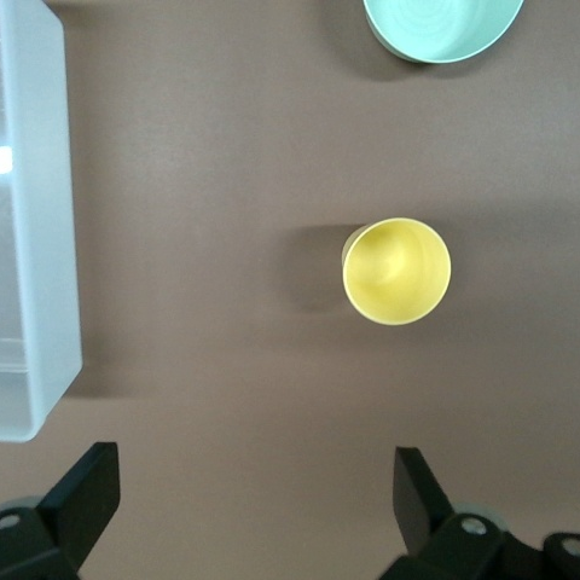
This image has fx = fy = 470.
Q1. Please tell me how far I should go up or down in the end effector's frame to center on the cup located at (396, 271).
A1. Up 61 millimetres

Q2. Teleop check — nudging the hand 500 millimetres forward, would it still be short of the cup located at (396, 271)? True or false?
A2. False

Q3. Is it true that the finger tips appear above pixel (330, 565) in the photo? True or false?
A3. True

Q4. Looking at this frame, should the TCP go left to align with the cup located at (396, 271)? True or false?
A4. False

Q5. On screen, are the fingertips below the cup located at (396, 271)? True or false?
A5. True

